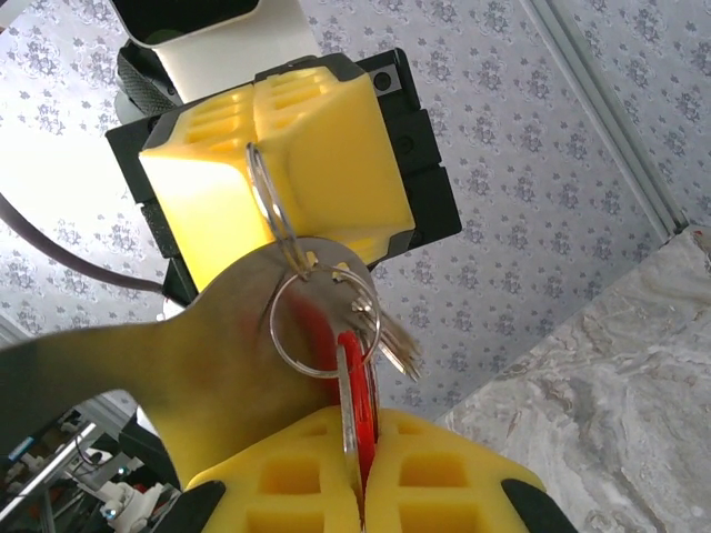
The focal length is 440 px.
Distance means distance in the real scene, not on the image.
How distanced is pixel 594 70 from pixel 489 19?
7.51 inches

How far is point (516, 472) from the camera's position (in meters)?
0.065

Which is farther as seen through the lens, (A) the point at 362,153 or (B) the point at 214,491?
(A) the point at 362,153

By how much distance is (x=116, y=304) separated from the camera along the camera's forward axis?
0.753 metres

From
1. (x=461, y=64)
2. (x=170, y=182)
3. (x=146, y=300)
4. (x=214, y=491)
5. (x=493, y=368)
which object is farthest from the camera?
(x=493, y=368)

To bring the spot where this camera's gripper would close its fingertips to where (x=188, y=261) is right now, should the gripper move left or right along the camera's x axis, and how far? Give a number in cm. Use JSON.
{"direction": "left", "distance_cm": 3.7}

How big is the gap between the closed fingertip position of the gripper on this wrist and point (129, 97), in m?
0.199

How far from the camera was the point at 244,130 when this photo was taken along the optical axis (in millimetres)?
82

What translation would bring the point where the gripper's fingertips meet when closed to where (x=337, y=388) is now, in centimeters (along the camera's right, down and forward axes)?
(-0.5, -1.2, -1.1)

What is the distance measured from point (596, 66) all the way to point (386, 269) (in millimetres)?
477

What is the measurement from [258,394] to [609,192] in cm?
87.2

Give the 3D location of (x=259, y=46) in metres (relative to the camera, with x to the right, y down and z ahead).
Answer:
(-0.032, -0.073, 0.142)

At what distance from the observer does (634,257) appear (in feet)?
2.728

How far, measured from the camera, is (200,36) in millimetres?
133

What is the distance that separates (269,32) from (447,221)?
0.283ft

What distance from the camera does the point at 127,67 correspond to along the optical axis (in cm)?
19.5

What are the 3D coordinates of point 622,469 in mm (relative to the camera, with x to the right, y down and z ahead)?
(326, 248, 526)

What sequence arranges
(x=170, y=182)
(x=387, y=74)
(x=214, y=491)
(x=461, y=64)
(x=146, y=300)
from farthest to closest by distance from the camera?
(x=146, y=300) → (x=461, y=64) → (x=387, y=74) → (x=170, y=182) → (x=214, y=491)

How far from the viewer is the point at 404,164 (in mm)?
148

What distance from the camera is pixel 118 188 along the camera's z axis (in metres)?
0.700

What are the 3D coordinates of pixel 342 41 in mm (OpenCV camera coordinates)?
(-22, -353, 676)

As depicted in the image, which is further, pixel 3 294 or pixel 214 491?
pixel 3 294

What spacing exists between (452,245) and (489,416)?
11.90 inches

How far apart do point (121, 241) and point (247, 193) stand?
75.6 centimetres

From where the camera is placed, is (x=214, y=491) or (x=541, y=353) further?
(x=541, y=353)

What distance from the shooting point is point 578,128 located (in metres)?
0.750

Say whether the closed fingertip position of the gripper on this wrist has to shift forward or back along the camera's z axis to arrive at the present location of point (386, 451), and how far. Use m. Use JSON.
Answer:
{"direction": "back", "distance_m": 0.021}
